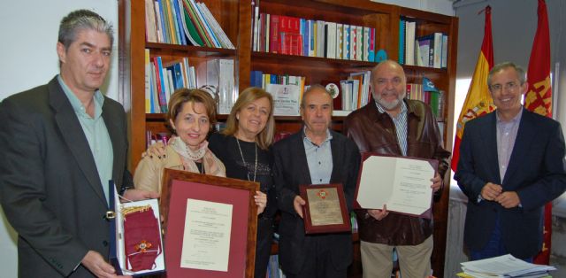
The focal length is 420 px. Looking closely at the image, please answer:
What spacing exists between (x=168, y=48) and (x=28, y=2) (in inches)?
38.4

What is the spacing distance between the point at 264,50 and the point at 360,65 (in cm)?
98

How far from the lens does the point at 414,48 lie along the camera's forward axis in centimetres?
417

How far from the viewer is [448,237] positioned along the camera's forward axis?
15.1ft

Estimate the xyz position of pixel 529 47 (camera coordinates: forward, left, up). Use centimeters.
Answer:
(391, -231, 86)

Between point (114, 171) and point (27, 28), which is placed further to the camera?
point (27, 28)

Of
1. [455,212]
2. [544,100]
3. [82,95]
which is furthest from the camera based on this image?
[455,212]

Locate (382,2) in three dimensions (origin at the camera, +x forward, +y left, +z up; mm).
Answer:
(4301, -1027, 1411)

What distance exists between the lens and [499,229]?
2730mm

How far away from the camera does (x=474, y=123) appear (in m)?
2.88

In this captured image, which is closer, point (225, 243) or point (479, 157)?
point (225, 243)

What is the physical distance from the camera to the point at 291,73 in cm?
385

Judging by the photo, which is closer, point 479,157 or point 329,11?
point 479,157

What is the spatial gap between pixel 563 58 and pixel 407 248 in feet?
7.59

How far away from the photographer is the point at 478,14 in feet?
14.4

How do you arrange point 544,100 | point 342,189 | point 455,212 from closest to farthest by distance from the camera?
1. point 342,189
2. point 544,100
3. point 455,212

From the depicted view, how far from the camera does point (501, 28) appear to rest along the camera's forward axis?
4.14 meters

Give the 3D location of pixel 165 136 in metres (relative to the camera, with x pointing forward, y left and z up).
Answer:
(3.11, 0.87, 0.02)

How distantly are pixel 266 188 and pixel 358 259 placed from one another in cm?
188

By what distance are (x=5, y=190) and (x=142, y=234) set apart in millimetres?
532

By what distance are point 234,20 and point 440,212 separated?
8.94 feet

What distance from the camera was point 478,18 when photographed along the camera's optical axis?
14.4 feet

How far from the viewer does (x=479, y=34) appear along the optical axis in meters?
4.38
